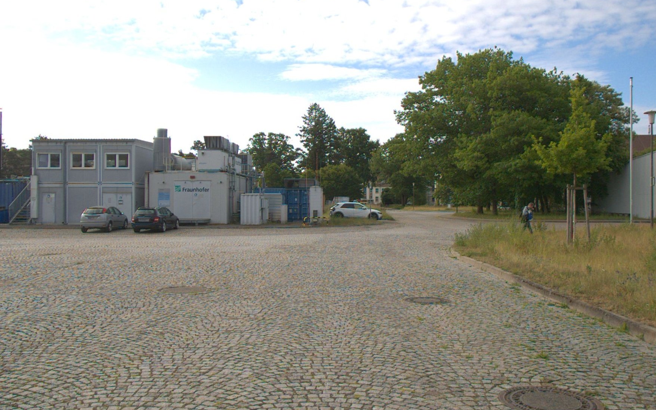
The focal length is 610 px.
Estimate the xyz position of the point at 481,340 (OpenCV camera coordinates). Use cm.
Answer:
(174, 147, 692)

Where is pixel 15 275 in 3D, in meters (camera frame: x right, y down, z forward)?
(-6.41, 1.38, 12.41)

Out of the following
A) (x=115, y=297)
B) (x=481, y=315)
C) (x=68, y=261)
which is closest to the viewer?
(x=481, y=315)

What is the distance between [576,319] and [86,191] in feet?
131

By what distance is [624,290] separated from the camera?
31.8ft

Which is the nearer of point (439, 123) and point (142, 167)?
point (142, 167)

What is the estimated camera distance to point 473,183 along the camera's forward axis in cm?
6933

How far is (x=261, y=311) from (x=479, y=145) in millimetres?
48390

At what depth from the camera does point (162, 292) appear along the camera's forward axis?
1031cm

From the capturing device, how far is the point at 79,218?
1686 inches

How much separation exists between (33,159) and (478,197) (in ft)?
139

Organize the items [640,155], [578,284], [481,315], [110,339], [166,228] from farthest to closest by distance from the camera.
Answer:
[640,155]
[166,228]
[578,284]
[481,315]
[110,339]

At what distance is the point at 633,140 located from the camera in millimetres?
62395

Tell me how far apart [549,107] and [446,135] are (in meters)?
11.9

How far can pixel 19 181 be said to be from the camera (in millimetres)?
47204

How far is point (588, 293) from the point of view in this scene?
33.3ft

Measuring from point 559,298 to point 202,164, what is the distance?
3496 cm

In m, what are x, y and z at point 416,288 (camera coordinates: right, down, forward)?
(1.68, 1.50, 11.52)

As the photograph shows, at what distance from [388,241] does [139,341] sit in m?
21.2

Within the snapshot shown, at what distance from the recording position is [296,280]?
12796 millimetres

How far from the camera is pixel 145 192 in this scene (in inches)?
1677

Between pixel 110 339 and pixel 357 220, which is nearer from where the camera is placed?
pixel 110 339

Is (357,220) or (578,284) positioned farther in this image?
(357,220)
